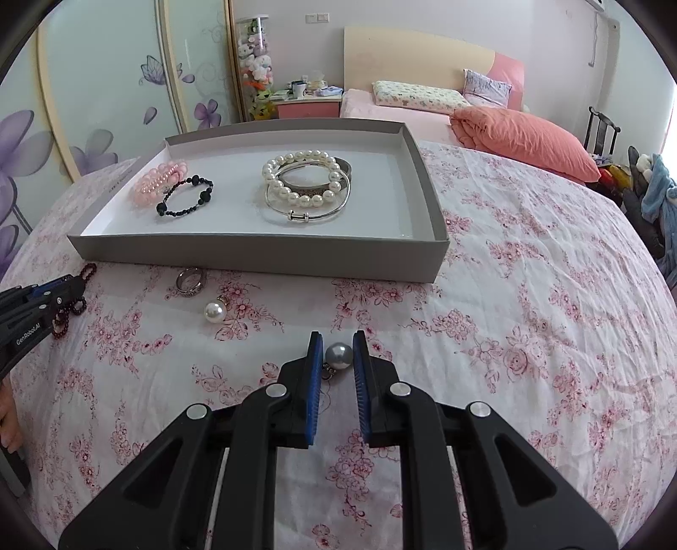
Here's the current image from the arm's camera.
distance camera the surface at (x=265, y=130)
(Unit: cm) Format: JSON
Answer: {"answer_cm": 27.4}
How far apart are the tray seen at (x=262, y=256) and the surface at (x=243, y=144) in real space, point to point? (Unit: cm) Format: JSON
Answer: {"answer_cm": 21.8}
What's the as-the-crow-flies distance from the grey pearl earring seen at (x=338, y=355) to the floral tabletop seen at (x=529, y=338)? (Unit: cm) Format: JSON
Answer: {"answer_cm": 11.8}
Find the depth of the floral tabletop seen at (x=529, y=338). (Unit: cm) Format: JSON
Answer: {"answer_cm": 12.5}
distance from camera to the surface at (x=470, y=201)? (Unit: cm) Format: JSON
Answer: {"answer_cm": 21.3}
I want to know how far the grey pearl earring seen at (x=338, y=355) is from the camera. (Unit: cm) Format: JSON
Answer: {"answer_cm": 11.7}
